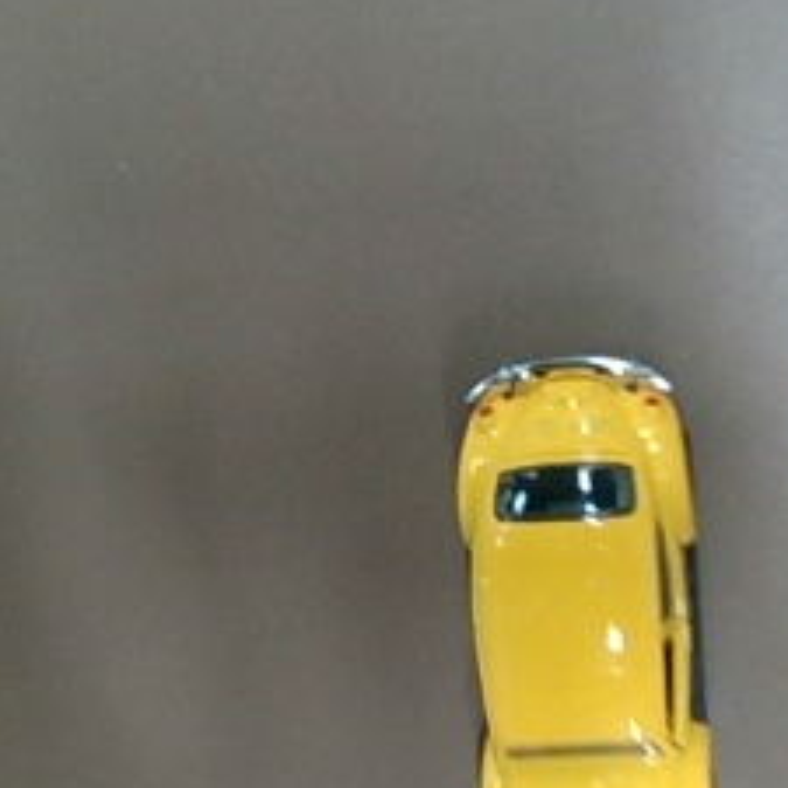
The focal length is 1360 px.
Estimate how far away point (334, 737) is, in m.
0.296
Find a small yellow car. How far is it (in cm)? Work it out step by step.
Pixel: (597, 768)
Edges: (479, 634), (695, 618)
Span in the image = √((695 − 479)² + (634 − 618)²) = 217 px
Real span ≈ 4.1 cm
Depth = focal length × real span / span in the image = 1360 × 4.1 / 217 = 25.7 cm
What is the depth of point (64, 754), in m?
0.303
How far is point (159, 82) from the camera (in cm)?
27.6
